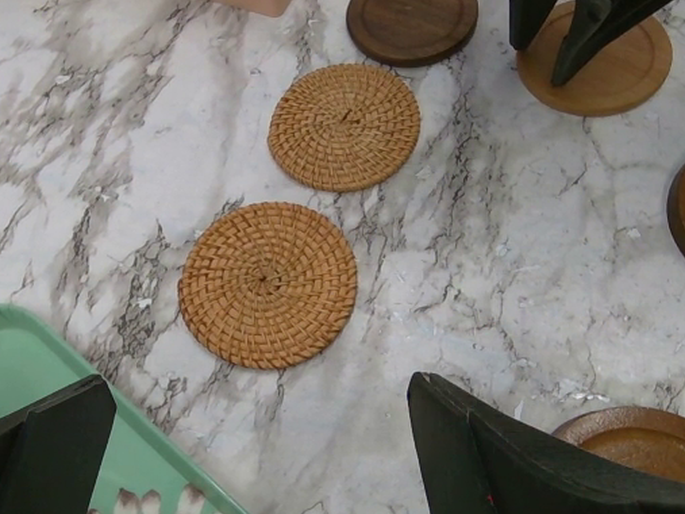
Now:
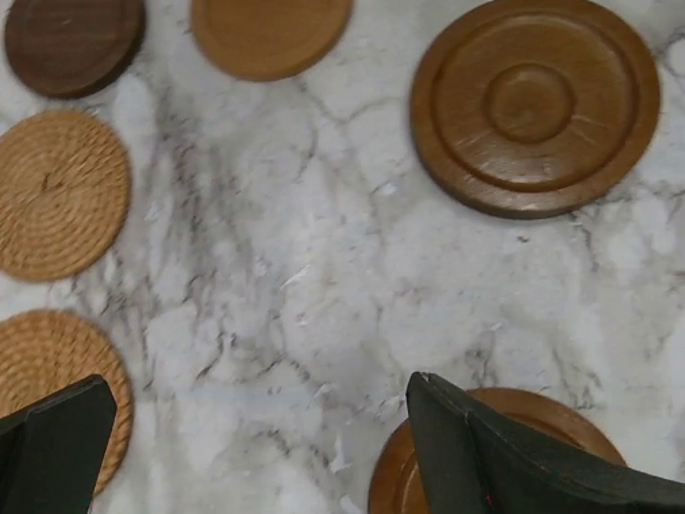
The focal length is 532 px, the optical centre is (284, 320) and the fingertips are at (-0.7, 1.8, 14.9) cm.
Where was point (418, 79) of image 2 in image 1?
out of view
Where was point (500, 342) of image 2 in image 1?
out of view
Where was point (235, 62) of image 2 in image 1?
[538, 89]
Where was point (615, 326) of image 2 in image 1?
out of view
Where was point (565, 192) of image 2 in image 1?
out of view
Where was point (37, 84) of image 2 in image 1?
[365, 42]
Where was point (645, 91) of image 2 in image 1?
out of view
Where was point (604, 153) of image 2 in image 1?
out of view
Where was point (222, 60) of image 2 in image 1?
[527, 83]
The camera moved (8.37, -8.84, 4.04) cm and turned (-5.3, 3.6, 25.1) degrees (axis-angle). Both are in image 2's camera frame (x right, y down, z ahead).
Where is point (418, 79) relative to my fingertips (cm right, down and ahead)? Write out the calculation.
Same point in image 1: out of view, so can't triangulate
Depth: about 25.5 cm
Right of the camera: about 6.5 cm
Down from the camera: about -11.7 cm
Offset = (right, down, depth) - fingertips = (6.5, -11.7, 25.5) - (-0.7, 1.8, 14.9) = (7.2, -13.5, 10.6) cm
Between the fingers? no
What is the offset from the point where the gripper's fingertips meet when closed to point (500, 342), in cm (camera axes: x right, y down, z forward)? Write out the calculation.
Same point in image 1: out of view, so can't triangulate
Depth: about 23.9 cm
Right of the camera = (x - centre x) * depth / focal length = (500 - 284) * 23.9 / 532 = 9.7 cm
Down from the camera = (y - centre y) * depth / focal length = (342 - 320) * 23.9 / 532 = 1.0 cm
Offset = (right, down, depth) - fingertips = (9.7, 1.0, 23.9) - (-0.7, 1.8, 14.9) = (10.4, -0.8, 9.0) cm
Between the fingers? no
